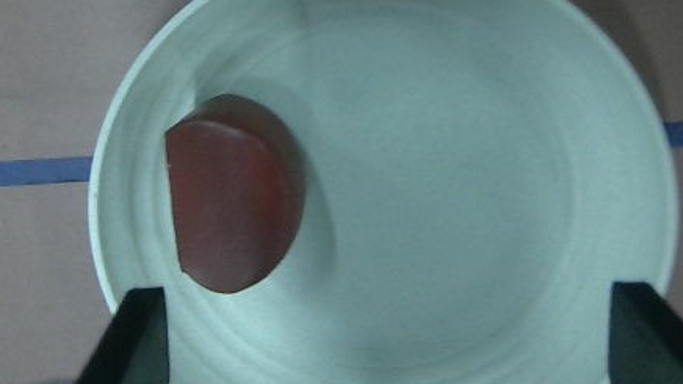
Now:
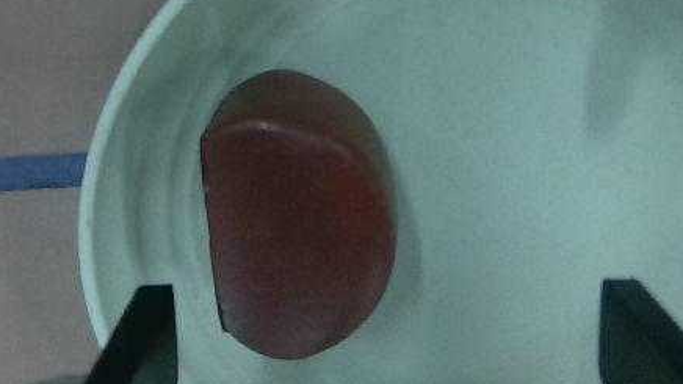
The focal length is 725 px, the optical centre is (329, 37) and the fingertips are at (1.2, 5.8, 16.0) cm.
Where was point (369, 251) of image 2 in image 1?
[278, 214]
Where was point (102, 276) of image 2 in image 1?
[106, 246]
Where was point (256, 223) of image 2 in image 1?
[199, 191]
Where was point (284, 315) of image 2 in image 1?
[219, 257]
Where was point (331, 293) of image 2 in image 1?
[250, 242]
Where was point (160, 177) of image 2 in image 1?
[147, 172]
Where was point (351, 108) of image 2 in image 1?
[275, 121]
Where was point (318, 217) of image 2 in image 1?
[242, 186]
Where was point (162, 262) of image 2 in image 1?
[149, 236]
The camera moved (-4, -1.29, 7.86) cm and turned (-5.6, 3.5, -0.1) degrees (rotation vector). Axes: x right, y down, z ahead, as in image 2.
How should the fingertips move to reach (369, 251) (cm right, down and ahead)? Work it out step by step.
Same point in image 1: (278, 214)
Lens distortion: small
Corrected for the turn = (278, 214) rotated by (5.6, -3.5, 0.1) degrees = (234, 141)
Shift in x = 234 - 369 = -135 px
Pixels from centre = 234 - 329 = -95 px
Depth = (focal length * move right - pixels from centre * move ahead) / shift = (725 * (-4) - (-95) * 7.86) / (-135) = (-2900 - (-746.7)) / (-135) = -2153.3 / (-135) = 16.0 cm
Right of the camera = (x - centre x) * depth / focal length = (369 - 329) * 16.0 / 725 = 0.9 cm
Down from the camera = (y - centre y) * depth / focal length = (251 - 37) * 16.0 / 725 = 4.7 cm
From the fingertips = (right, down, depth) - fingertips = (0.9, 4.7, 16.0) - (1.2, 5.8, 16.0) = (-0.3, -1.1, 0.0) cm
Would closing now pinch that exact spot? maybe
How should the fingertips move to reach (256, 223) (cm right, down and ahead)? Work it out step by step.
Same point in image 1: (199, 191)
Lens distortion: small
Corrected for the turn = (199, 191) rotated by (5.6, -3.5, 0.1) degrees = (155, 119)
Shift in y = 119 - 223 = -104 px
Pixels from centre = 119 - 37 = 82 px
Depth = (focal length * move down - pixels from centre * move ahead) / shift = (725 * (-1.29) - 82 * 7.86) / (-104) = (-935.25 - 644.52) / (-104) = -1579.77 / (-104) = 15.2 cm
Right of the camera = (x - centre x) * depth / focal length = (256 - 329) * 15.2 / 725 = -1.5 cm
Down from the camera = (y - centre y) * depth / focal length = (223 - 37) * 15.2 / 725 = 3.9 cm
From the fingertips = (right, down, depth) - fingertips = (-1.5, 3.9, 15.2) - (1.2, 5.8, 16.0) = (-2.7, -1.9, -0.8) cm
Would closing now pinch that exact spot? no
